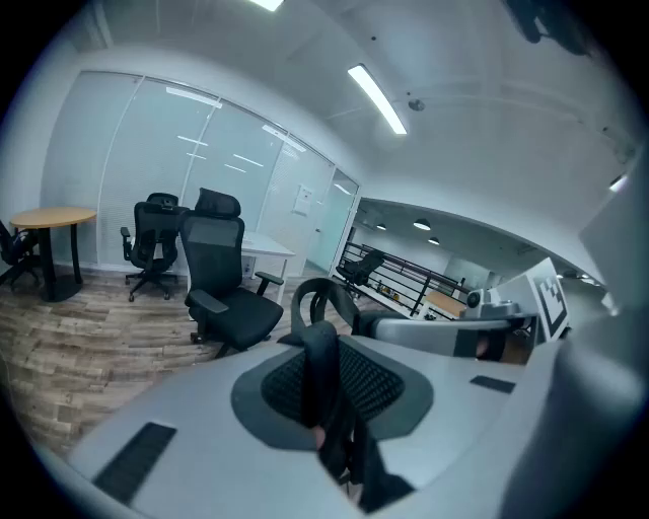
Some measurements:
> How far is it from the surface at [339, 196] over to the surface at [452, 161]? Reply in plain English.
Close to 8ft.
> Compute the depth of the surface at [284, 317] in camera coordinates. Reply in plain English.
Approximately 6ft.
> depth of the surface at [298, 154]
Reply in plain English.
It's 7ft away.
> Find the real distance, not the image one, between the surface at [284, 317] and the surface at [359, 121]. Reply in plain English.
Around 13ft, point to point.
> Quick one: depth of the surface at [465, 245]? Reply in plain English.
That's 14ft.
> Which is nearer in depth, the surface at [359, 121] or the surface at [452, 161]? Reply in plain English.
It's the surface at [452, 161].
